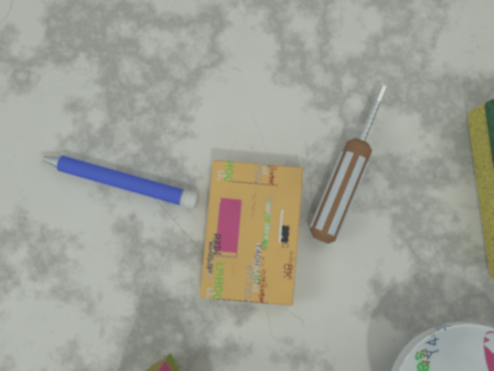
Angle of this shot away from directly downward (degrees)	6°
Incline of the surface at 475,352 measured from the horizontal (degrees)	37°
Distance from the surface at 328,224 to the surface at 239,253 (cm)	5 centimetres
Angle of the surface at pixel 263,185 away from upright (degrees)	90°
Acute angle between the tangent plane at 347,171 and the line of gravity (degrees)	82°
